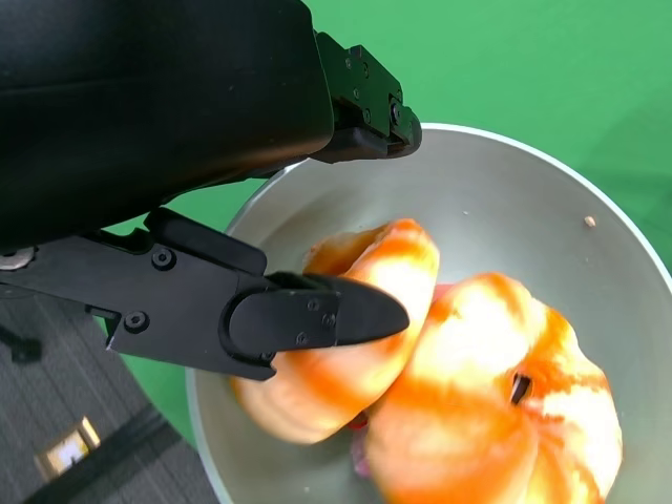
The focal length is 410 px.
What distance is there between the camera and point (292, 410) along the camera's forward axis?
0.156 m

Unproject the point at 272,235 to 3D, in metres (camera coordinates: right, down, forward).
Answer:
(-0.035, -0.009, 0.206)

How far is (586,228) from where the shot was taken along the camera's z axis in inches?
8.37

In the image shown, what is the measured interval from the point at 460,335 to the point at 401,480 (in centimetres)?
6.0

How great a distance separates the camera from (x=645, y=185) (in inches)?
11.17

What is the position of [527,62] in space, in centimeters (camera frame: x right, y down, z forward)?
(14.7, -15.2, 32.3)

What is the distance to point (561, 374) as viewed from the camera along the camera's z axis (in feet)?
0.562

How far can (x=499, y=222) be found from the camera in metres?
0.245

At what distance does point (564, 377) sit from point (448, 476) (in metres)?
0.068

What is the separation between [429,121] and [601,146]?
4.96 inches

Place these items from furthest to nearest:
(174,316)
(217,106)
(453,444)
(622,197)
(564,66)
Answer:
(564,66) > (622,197) > (453,444) > (174,316) > (217,106)

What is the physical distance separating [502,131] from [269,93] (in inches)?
10.29

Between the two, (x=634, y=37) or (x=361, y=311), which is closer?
(x=361, y=311)

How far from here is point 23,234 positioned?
64mm

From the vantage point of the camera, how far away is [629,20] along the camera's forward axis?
1.109 ft

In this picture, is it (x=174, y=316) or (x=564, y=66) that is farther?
(x=564, y=66)

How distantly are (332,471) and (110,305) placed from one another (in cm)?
15.4

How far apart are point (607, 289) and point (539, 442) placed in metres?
0.103

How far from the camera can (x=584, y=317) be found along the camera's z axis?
0.737ft

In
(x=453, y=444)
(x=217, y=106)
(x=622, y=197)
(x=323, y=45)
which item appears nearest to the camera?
(x=217, y=106)

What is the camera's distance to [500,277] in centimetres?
18.7

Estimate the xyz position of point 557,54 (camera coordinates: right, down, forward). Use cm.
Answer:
(17.3, -16.0, 32.6)
